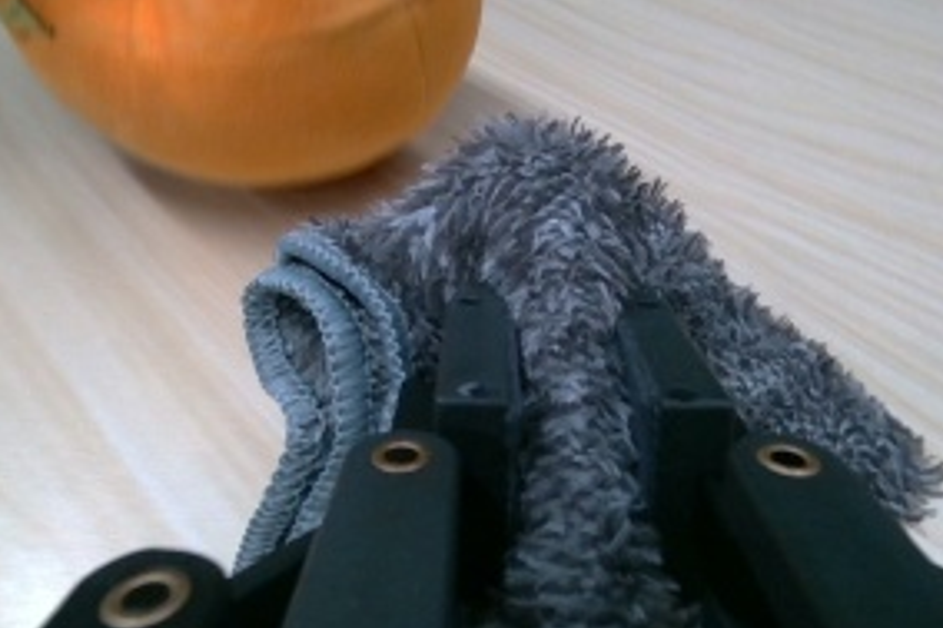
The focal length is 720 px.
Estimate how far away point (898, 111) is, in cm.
27.5
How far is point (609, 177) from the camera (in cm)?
11.6
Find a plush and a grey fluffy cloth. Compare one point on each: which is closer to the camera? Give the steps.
Plush: at (254, 48), depth ≈ 19.5 cm
Grey fluffy cloth: at (532, 214), depth ≈ 10.8 cm
Depths: 10.8 < 19.5
Closer: grey fluffy cloth
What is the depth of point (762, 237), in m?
0.228
